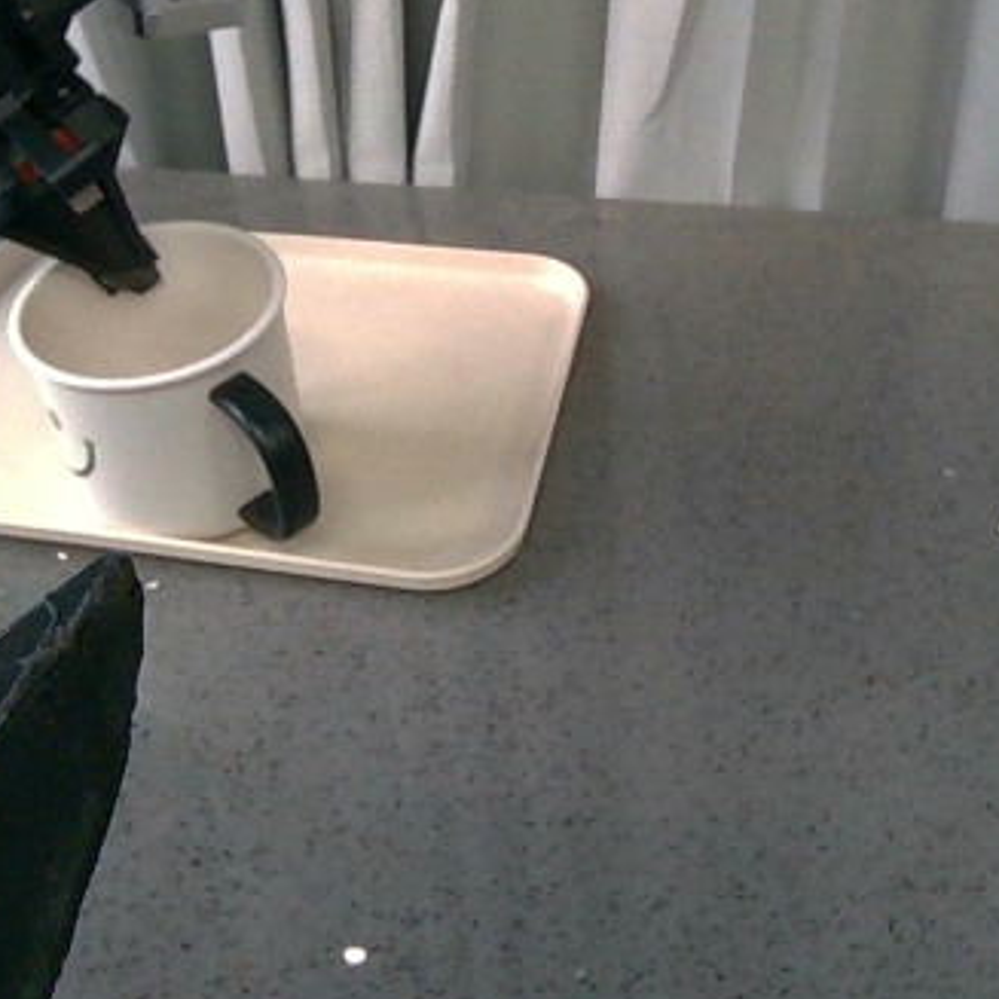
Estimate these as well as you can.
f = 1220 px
**Question:** If this photo were printed and then turned round through a half circle, which side would the handle be on, right or left?
**Answer:** right

**Question:** Quick one, camera's view: which side of the handle is farther from the gripper, left or right?
**Answer:** left

**Question:** Which direction, left or right, in the camera's frame, would you tell someone to slide the gripper so it sits level with the mug side to side?
**Answer:** left

